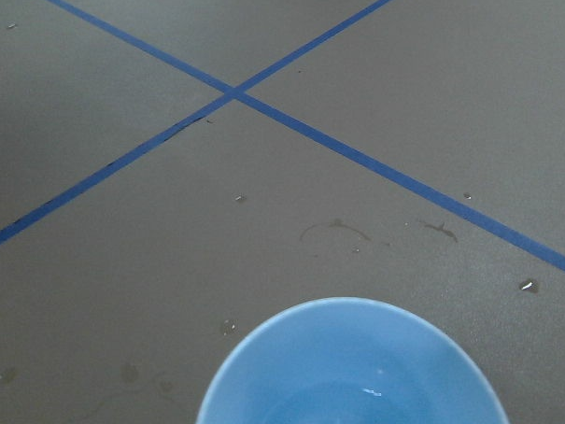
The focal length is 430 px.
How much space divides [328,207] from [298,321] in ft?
0.45

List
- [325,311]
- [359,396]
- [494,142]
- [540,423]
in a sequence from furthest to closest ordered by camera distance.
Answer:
[494,142] → [540,423] → [359,396] → [325,311]

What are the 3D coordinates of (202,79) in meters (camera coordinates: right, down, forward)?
(-0.067, -0.110, 0.359)

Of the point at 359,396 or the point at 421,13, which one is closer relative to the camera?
the point at 359,396

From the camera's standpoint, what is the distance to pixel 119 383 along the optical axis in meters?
0.20

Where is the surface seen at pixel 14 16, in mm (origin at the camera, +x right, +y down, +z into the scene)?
(-279, -204, 448)

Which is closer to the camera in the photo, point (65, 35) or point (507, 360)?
point (507, 360)

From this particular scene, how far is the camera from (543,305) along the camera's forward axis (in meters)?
0.22

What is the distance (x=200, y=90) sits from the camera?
0.35 meters

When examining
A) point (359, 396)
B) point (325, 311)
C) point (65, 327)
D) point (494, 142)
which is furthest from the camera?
point (494, 142)

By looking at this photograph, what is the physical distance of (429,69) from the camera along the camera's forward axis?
1.184ft

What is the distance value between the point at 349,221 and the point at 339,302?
130 mm

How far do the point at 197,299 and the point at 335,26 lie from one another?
30.8 centimetres

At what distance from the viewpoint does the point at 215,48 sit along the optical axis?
0.39 metres

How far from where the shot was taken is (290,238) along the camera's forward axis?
0.25 m

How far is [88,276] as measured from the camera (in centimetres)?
23.6

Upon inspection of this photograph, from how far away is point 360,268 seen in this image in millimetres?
235

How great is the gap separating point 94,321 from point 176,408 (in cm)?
6.4

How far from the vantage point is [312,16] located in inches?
16.88

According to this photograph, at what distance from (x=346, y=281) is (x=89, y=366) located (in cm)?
13.3

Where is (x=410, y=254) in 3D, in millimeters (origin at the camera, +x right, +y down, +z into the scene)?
(71, 24, 240)

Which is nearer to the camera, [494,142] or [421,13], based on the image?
[494,142]

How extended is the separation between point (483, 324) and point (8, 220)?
0.905 feet
